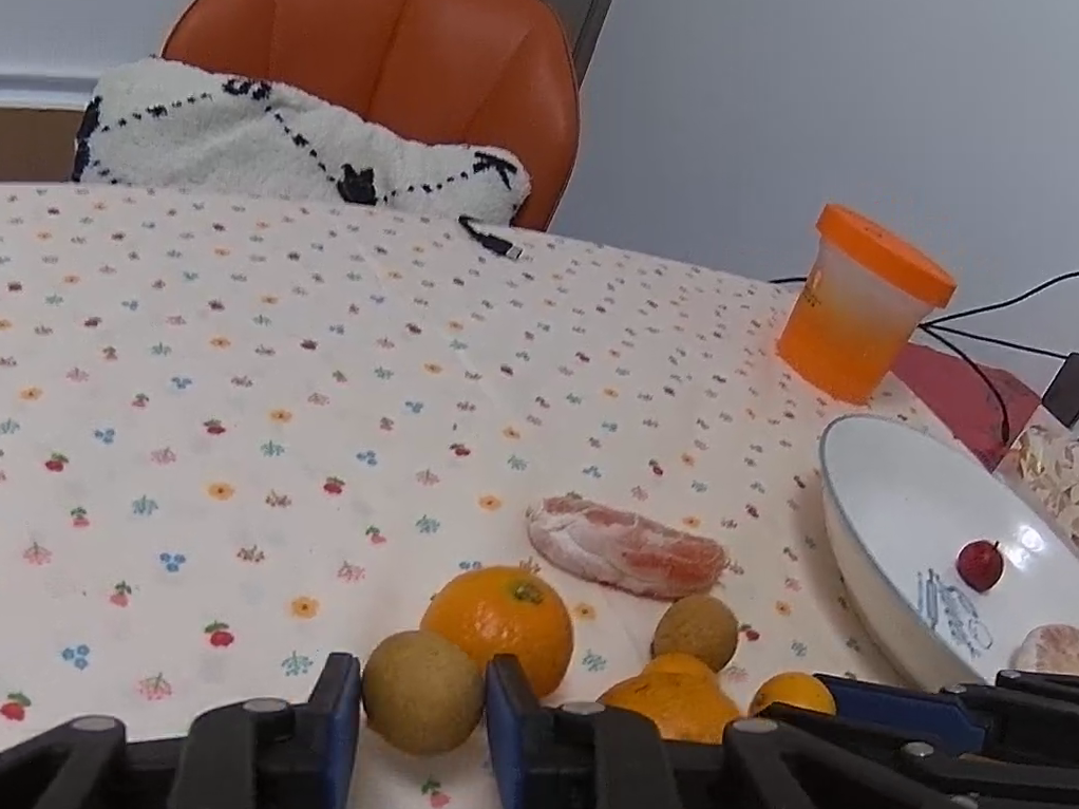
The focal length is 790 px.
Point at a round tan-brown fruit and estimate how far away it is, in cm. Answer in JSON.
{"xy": [420, 679], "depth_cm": 16.1}
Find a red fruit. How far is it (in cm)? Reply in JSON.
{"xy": [977, 561], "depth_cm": 31.3}
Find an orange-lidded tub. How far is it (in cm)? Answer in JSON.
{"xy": [871, 288], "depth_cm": 41.4}
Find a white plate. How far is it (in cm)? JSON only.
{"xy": [907, 499], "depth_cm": 34.5}
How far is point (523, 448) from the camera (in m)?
0.301
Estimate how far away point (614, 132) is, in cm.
158.0
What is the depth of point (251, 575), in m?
0.214
